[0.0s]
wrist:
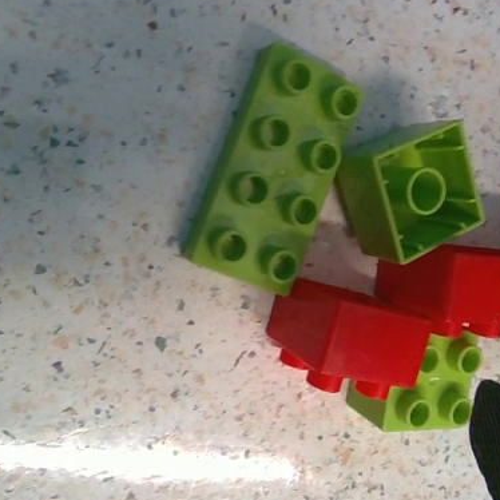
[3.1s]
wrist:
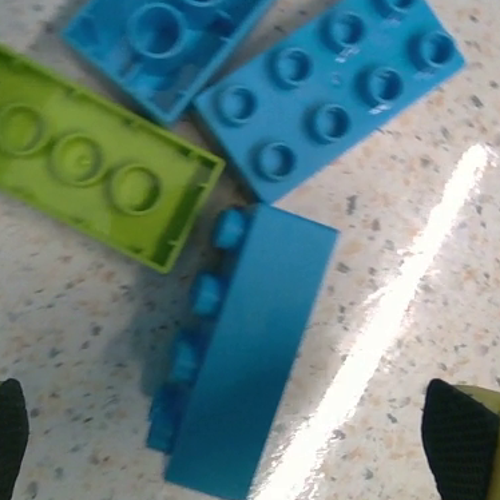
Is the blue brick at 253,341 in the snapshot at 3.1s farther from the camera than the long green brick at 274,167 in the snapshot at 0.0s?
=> no
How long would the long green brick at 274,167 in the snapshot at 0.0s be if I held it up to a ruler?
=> 6 cm
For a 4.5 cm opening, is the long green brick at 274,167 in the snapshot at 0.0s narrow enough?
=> yes
